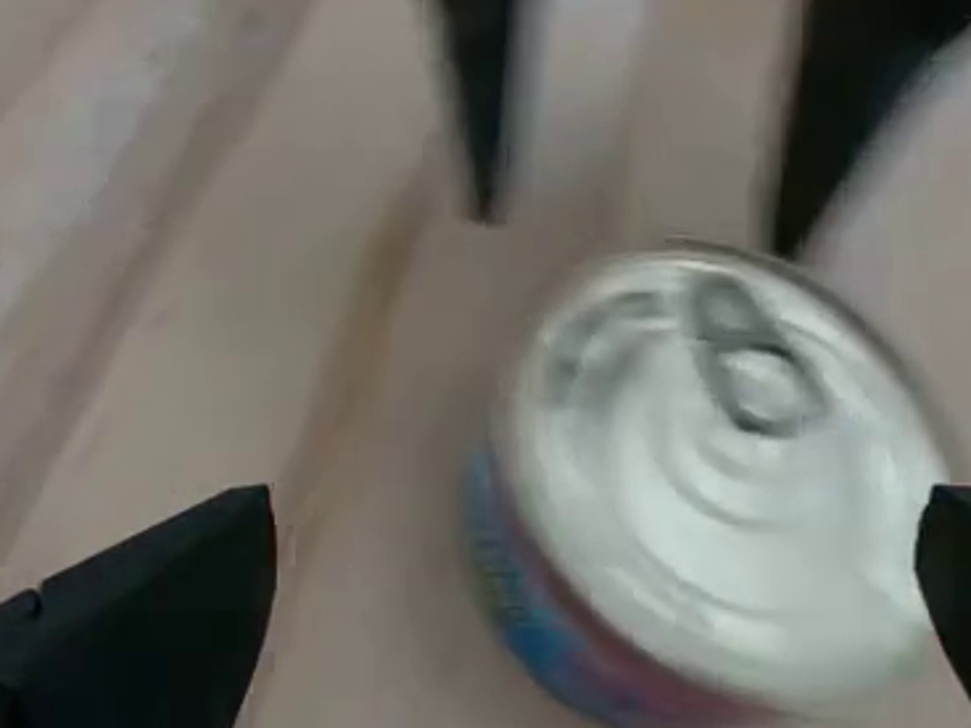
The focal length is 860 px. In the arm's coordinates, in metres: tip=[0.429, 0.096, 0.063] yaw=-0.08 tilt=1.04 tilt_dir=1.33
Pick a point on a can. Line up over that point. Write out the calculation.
Can: at (708, 468)
Spot straight below the gripper: (556, 570)
Error right in the image ≈ 0.025 m
Error up in the image ≈ 0.019 m
Image right, in the arm's axes = (cos(yaw), sin(yaw)) = (cos(-0.08), sin(-0.08)) = (0.997, -0.080)
Image up, in the arm's axes = (-sin(yaw), cos(yaw)) = (0.080, 0.997)
Move = error right × image right + error up × image up = 0.025 × (0.997, -0.080) + 0.019 × (0.080, 0.997) = (0.026, 0.017) m
Target = tip + move = (0.429, 0.096) + (0.026, 0.017) = (0.455, 0.113) m
Length of the move = √(0.026² + 0.017²) = 0.031 m
Already lined up (within 0.02 m)? 0.031 ≥ 0.02, so no
